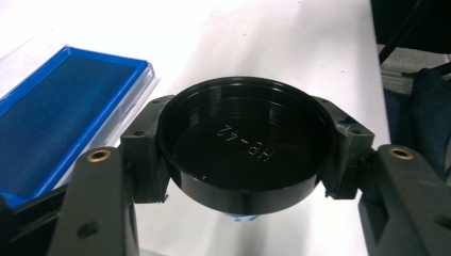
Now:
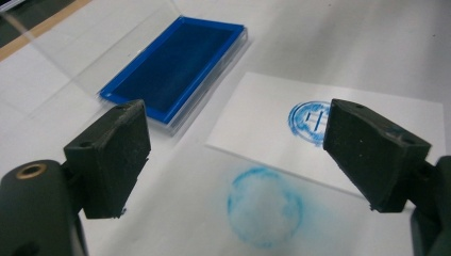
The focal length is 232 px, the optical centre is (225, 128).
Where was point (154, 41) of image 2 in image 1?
[24, 81]
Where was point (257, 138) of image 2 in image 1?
[165, 216]
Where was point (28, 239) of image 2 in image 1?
on the gripper
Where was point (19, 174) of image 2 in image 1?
on the gripper
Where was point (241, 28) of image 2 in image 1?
[145, 63]
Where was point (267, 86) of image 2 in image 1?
hidden
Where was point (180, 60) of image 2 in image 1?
[61, 109]
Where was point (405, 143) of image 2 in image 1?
on the gripper
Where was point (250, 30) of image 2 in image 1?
[157, 65]
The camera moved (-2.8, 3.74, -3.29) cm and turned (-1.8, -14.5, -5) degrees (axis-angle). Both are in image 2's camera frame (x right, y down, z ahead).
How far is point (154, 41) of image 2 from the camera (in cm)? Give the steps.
Match in image 1: (24, 81)
Lens distortion: small
Corrected for the turn = (24, 81) rotated by (1.8, 14.5, 5) degrees = (113, 69)
Parallax in x = 113 − 154 = -41 px
Pixels from centre = 113 − 225 = -112 px
Depth = (focal length × move right − pixels from centre × move ahead) / parallax = (232 × (-2.8) − (-112) × (-3.29)) / (-41) = (-649.6 − 368.48) / (-41) = -1018.08 / (-41) = 24.8 cm
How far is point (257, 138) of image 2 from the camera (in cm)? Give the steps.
Match in image 1: (165, 216)
Lens distortion: small
Corrected for the turn = (165, 216) rotated by (1.8, 14.5, 5) degrees = (219, 202)
Parallax in y = 202 − 138 = 64 px
Pixels from centre = 202 − 128 = 74 px
Depth = (focal length × move down − pixels from centre × move ahead) / parallax = (232 × 3.74 − 74 × (-3.29)) / 64 = (867.68 − (-243.46)) / 64 = 1111.14 / 64 = 17.4 cm
